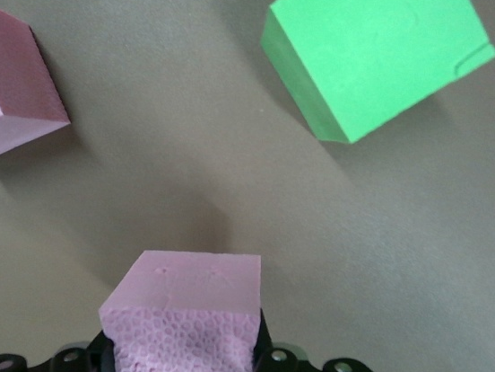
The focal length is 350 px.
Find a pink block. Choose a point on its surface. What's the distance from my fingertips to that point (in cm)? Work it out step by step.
Where the fingertips would meet: pixel (189, 337), depth ≈ 16.4 cm
Pink block: pixel (181, 316), depth ≈ 12.2 cm
Ahead = object depth − fingertip depth = 12.2 − 16.4 = -4.2 cm
Right of the fingertips ≈ 0.0 cm
Down from the fingertips ≈ -2.3 cm
Total distance = √(ahead² + right² + down²) = √((-4.2)² + 0.0² + (-2.3)²) = 4.8 cm
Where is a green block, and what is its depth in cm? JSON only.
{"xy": [358, 53], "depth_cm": 13.1}
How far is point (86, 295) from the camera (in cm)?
22.7
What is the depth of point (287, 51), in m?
0.14
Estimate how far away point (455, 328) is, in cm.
21.0
